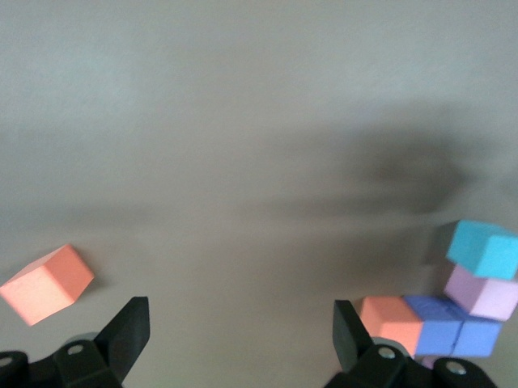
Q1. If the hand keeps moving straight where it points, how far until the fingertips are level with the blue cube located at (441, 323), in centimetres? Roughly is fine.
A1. 26

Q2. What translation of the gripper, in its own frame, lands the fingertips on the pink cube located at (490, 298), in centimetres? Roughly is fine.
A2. right 33; down 10; forward 27

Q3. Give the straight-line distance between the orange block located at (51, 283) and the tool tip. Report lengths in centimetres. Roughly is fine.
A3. 32

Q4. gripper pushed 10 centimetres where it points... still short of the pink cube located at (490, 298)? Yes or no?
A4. Yes

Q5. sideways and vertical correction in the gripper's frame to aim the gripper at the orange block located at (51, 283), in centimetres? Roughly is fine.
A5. left 24; down 6

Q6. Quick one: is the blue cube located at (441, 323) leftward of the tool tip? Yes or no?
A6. No

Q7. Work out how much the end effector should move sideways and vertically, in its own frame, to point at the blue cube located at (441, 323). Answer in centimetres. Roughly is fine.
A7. right 26; down 14

